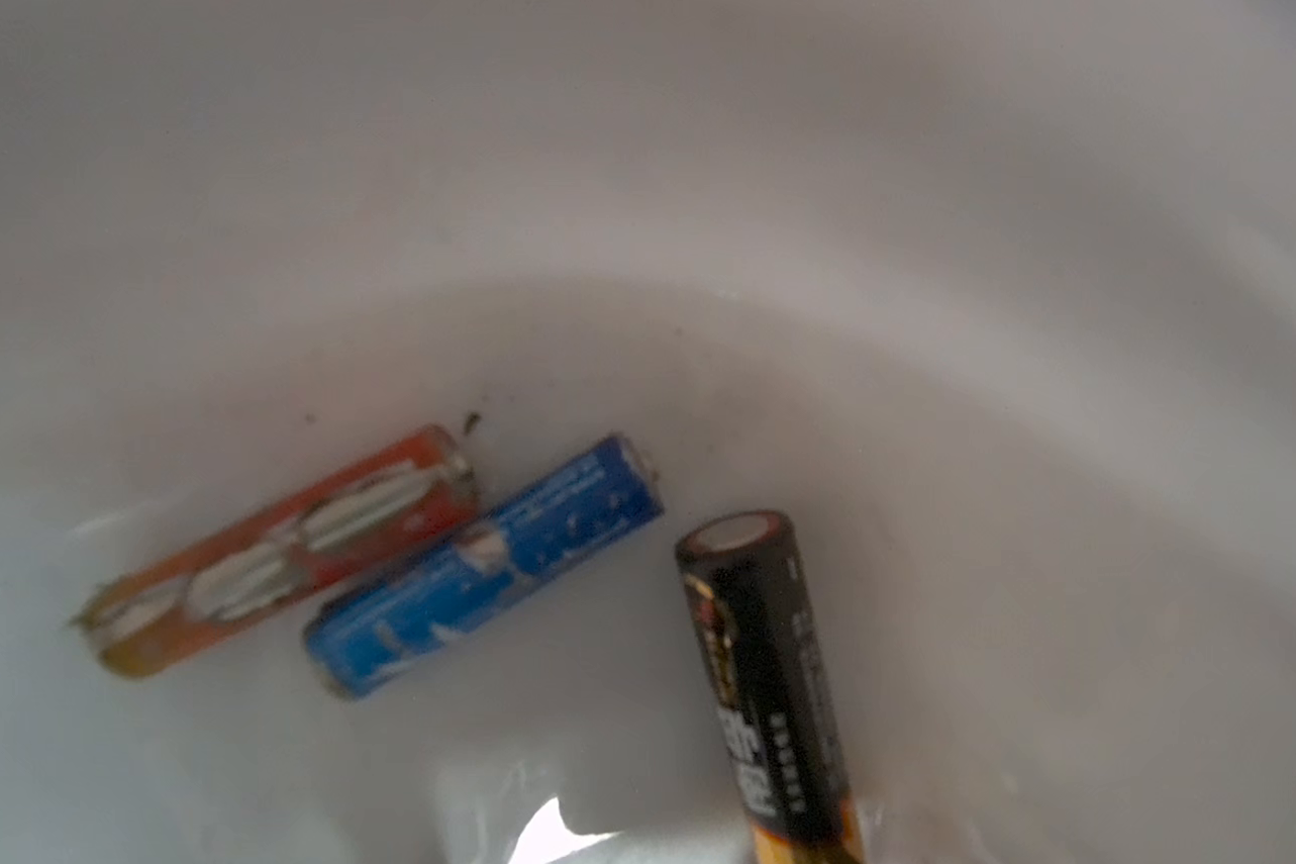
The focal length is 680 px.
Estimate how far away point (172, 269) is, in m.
0.073
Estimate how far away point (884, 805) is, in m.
0.103
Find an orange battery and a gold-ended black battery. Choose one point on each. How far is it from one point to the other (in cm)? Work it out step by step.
Orange battery: at (398, 498), depth ≈ 7.6 cm
Gold-ended black battery: at (741, 566), depth ≈ 7.7 cm
Gap in the image plane ≈ 3.9 cm
Depth gap = 7.7 − 7.6 = 0.1 cm
Straight-line distance = √(gap in the image plane² + depth gap²) = √(3.9² + 0.1²) = 3.9 cm
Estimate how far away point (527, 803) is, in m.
0.094
